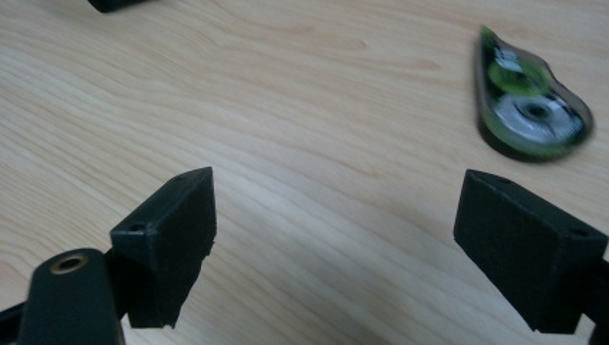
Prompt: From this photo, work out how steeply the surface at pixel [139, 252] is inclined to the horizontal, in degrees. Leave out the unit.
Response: 48

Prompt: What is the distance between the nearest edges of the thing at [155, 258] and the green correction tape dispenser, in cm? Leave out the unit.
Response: 13.4

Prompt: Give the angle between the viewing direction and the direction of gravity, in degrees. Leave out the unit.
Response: 33

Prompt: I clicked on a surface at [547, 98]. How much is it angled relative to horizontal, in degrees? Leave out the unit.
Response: 2

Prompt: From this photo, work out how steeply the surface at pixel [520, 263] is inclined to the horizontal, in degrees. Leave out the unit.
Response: 82

